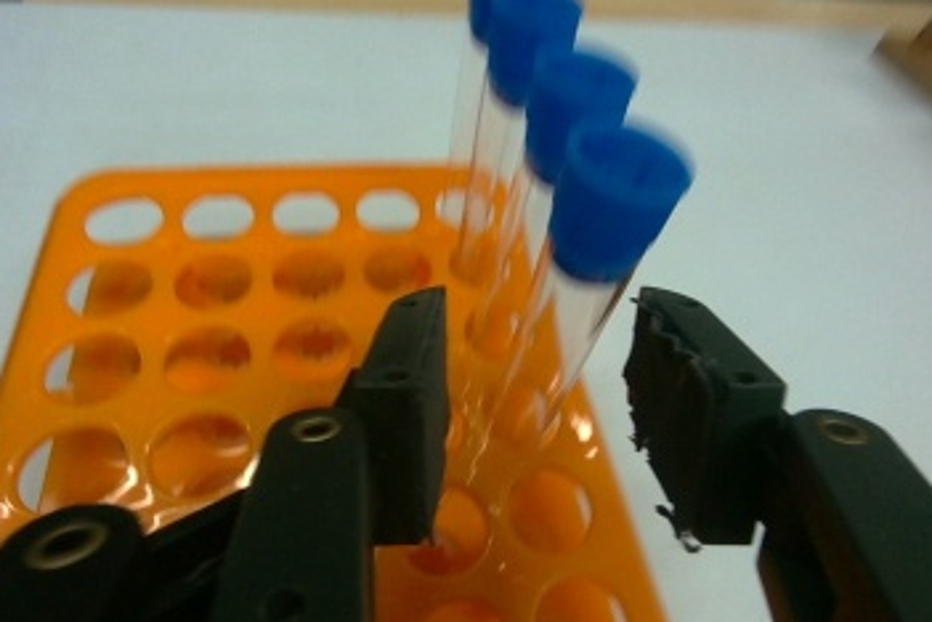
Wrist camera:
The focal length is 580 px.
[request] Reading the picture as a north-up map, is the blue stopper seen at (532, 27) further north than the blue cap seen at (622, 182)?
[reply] yes
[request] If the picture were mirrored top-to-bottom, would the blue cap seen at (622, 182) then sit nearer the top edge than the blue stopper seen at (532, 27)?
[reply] yes
